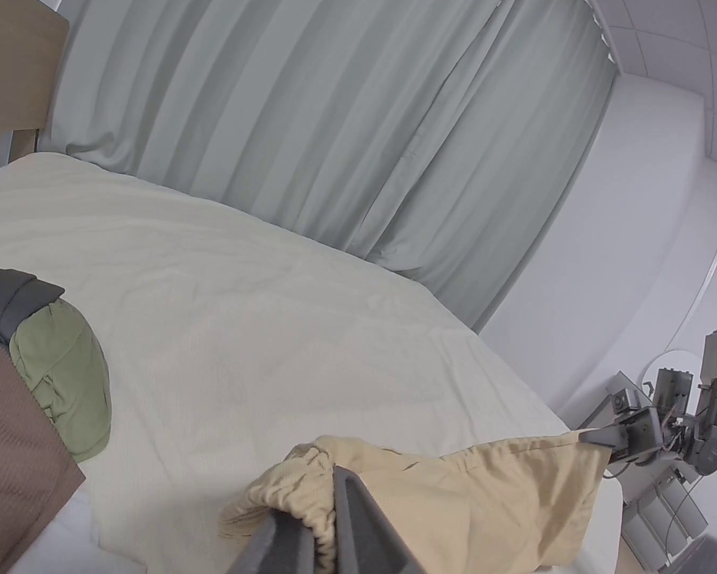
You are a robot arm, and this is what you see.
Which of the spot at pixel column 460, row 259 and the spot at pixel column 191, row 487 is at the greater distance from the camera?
The spot at pixel column 460, row 259.

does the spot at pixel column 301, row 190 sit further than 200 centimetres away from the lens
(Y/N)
N.

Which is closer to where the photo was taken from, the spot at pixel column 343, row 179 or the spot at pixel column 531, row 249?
The spot at pixel column 343, row 179.

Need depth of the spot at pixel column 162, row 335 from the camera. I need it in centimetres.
26.9 centimetres.

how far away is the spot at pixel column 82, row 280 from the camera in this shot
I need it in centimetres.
25.5 centimetres.

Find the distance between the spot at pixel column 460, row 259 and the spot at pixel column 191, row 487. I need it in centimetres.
175.8 centimetres.

